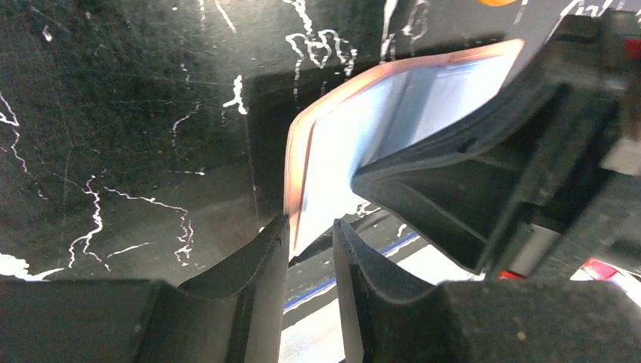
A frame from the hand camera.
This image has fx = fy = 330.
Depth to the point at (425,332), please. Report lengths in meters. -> Approximately 0.039 meters.
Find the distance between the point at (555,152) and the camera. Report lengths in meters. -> 0.100 meters, roughly.
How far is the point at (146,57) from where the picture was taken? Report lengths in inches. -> I'd say 3.6 inches.
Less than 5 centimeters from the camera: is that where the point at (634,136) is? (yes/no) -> no
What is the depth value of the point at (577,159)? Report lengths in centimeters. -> It's roughly 9.8 centimeters from the lens.
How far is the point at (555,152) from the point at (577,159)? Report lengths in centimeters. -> approx 0.6 centimeters
